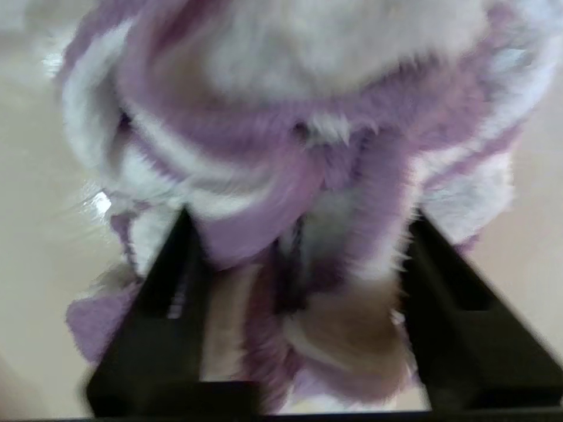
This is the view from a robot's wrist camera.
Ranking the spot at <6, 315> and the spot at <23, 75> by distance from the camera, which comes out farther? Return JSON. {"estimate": "spot at <6, 315>"}
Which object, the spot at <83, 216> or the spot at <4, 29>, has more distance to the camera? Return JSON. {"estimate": "spot at <83, 216>"}
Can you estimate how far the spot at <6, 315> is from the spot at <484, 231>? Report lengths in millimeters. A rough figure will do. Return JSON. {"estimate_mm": 212}
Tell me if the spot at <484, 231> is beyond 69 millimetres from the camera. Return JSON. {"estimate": true}
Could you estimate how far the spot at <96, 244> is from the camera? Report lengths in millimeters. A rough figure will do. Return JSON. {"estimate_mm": 154}
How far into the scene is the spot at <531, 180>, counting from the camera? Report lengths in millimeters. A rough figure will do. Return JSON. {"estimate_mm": 138}
